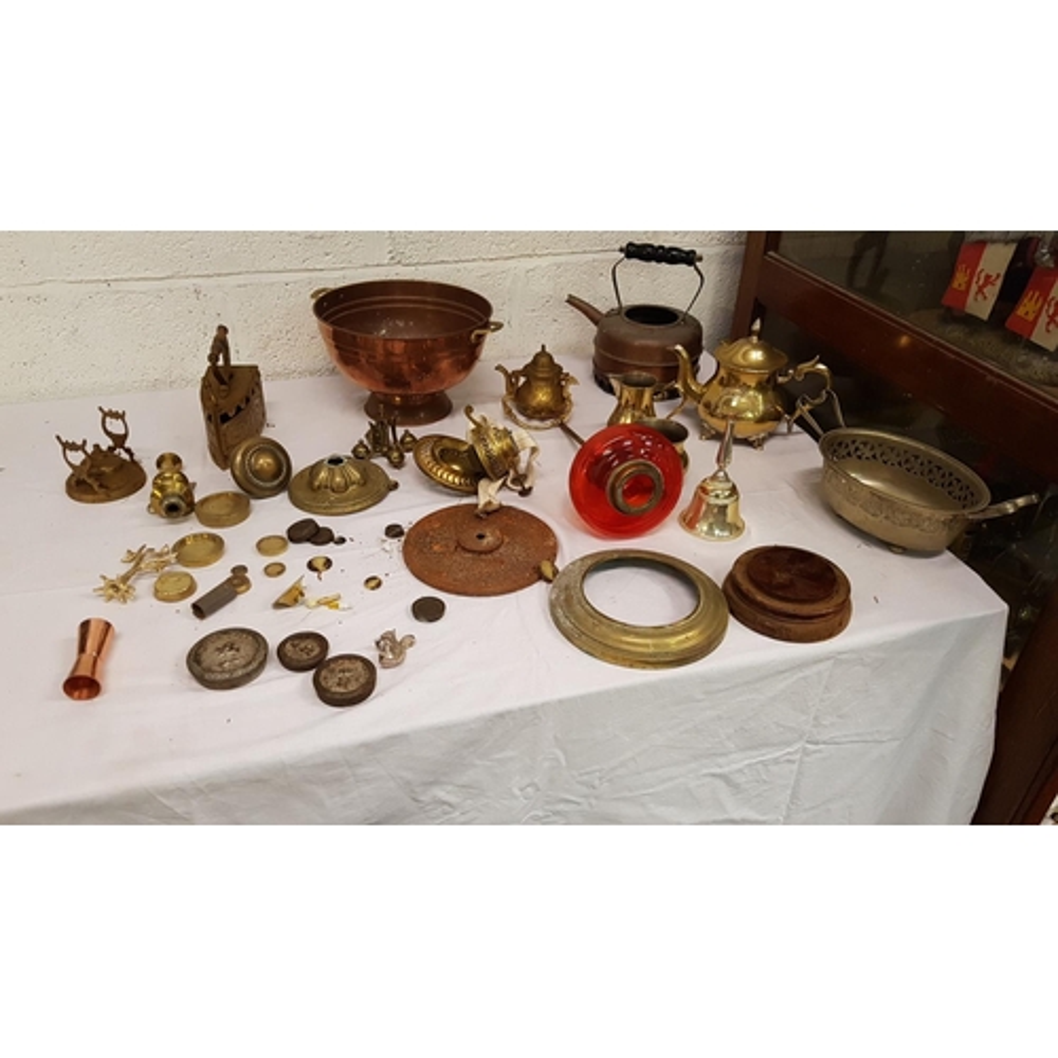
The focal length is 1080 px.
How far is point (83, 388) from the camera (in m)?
1.88
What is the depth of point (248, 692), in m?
1.29
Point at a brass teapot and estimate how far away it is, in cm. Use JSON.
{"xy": [748, 388], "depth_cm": 174.2}
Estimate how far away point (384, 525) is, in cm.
154.8
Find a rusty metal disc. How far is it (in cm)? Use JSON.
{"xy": [479, 551], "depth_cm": 148.4}
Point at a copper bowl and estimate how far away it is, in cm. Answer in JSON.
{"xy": [405, 343], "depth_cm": 166.1}
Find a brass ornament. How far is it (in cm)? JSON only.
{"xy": [637, 635], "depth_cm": 135.6}
